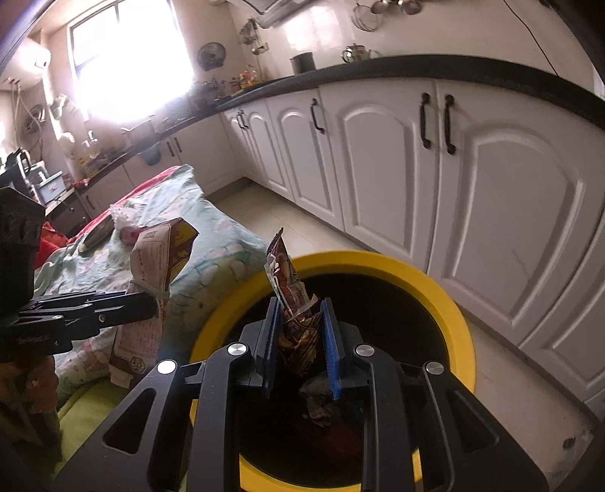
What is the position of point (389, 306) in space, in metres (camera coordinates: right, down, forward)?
(0.105, 0.069, 0.255)

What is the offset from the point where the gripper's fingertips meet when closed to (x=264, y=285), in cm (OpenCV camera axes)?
(-4.4, 0.8, 14.4)

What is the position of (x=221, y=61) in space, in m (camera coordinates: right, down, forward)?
(-0.778, -1.815, 1.610)

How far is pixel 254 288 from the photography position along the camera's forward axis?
0.269 metres

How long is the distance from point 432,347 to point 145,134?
76.83 inches

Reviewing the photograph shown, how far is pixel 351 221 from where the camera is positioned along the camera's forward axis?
0.881 m

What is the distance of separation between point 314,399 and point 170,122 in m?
2.242

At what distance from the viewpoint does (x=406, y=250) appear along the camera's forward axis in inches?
27.17

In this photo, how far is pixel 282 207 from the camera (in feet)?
4.762

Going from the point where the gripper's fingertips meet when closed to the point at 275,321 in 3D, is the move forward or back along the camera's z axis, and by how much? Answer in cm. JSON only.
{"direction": "back", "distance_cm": 2.9}

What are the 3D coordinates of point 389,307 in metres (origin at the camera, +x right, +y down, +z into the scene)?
(0.105, 0.069, 0.255)

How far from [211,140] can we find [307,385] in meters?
1.761

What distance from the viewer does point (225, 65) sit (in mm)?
1648

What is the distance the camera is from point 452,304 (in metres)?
0.181

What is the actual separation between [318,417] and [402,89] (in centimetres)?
64.4

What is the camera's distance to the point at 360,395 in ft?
0.211

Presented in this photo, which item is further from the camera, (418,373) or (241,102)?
(241,102)

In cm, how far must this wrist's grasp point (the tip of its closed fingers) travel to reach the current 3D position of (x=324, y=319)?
2.4

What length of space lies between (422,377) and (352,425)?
0.297 meters

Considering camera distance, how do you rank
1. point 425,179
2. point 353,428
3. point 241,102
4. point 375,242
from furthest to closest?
1. point 241,102
2. point 375,242
3. point 425,179
4. point 353,428

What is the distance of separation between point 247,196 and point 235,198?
4.29 inches

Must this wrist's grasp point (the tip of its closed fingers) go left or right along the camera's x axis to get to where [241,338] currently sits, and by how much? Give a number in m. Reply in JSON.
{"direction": "left", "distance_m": 0.026}

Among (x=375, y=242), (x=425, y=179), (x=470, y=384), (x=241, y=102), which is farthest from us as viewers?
(x=241, y=102)

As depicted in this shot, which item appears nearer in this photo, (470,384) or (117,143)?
(470,384)

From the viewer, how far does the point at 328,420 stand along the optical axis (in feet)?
0.909

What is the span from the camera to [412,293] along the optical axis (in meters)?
0.221

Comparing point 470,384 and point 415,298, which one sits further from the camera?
point 415,298
